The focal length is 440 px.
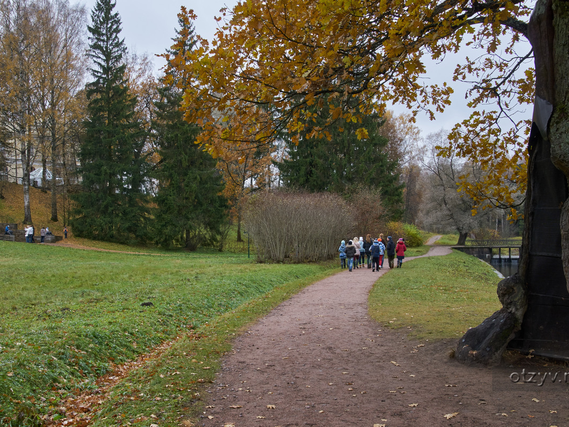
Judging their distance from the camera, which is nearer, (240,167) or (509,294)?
(509,294)

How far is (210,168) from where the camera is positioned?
38.3 metres

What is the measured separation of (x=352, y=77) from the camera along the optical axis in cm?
643

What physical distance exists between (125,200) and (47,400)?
1356 inches

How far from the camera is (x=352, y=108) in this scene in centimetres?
674

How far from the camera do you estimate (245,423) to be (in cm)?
426

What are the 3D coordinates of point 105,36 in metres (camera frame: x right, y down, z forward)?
(-15.44, -15.28, 37.80)

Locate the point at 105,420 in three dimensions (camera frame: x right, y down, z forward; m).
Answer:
(-1.80, 2.08, 4.41)

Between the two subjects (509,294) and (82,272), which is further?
(82,272)

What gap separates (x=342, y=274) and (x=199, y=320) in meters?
10.6

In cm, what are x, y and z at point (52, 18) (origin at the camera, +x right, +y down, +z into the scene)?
(-1830, -1537, 3455)

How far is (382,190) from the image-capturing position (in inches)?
1650

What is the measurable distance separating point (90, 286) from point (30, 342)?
21.6ft

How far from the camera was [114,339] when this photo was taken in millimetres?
7164

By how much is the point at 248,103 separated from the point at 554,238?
4.55m

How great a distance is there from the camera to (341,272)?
20.4m

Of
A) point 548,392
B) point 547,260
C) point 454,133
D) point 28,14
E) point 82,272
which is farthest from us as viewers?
point 28,14

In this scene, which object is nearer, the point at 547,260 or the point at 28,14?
the point at 547,260

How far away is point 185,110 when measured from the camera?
6108 millimetres

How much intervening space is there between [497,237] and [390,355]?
2231 inches

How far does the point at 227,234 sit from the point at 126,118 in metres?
13.2

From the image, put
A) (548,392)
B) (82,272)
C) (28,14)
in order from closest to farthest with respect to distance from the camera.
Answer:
(548,392), (82,272), (28,14)

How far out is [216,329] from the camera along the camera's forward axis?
8.63m
